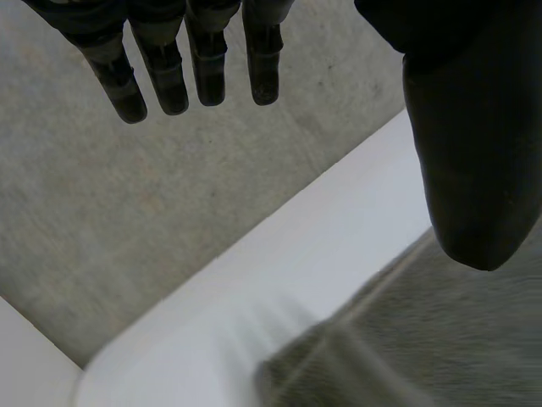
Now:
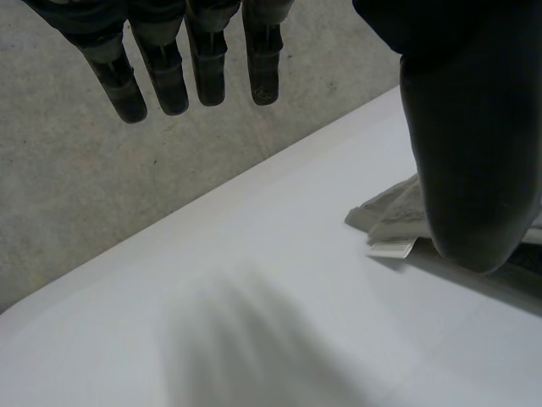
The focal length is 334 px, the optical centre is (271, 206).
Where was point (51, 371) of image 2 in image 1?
out of view
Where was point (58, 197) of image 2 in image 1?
[127, 242]
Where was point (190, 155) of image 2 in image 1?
[245, 183]
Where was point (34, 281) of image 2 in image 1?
[116, 326]
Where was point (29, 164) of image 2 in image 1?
[99, 214]
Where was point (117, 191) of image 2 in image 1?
[180, 228]
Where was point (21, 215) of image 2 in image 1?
[98, 264]
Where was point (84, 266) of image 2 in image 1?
[160, 307]
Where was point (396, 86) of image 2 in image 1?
hidden
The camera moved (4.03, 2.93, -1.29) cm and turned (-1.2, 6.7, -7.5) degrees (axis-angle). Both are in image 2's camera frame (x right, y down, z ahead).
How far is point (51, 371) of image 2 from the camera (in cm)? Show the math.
Same point in image 1: out of view, so can't triangulate
Depth ≈ 34.7 cm
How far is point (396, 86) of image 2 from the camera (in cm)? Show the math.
Same point in image 1: hidden, so can't triangulate
Depth ≈ 83.2 cm
